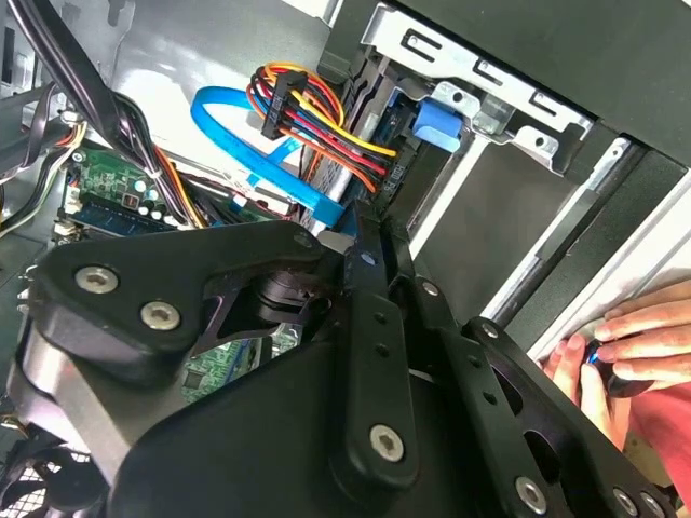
The spot at (x=141, y=146) and the spot at (x=63, y=183): which one is nearer to the camera?
A. the spot at (x=141, y=146)
B. the spot at (x=63, y=183)
Answer: A. the spot at (x=141, y=146)
For my depth test, please say which of the spot at (x=235, y=437) and the spot at (x=651, y=244) is the farther object.
A. the spot at (x=235, y=437)
B. the spot at (x=651, y=244)
Answer: B. the spot at (x=651, y=244)
What's the length of the vector from the spot at (x=146, y=324) to the spot at (x=235, y=437)? Round it.
Answer: 1 inch
Would you say the spot at (x=146, y=324) lies more than 5.3 inches from where the camera is?
A. No
B. Yes
Answer: A. No
Is the spot at (x=352, y=221) or is the spot at (x=59, y=146) the farther one from the camera?
A. the spot at (x=59, y=146)
B. the spot at (x=352, y=221)
Answer: A. the spot at (x=59, y=146)
